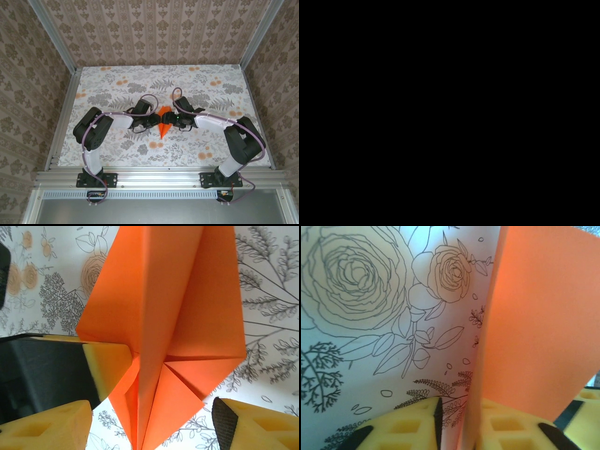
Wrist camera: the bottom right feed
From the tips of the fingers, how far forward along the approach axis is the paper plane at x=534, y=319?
Approx. 3.1 centimeters.
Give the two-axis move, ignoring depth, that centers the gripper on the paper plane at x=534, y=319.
Right 4.6 centimeters, up 3.5 centimeters.
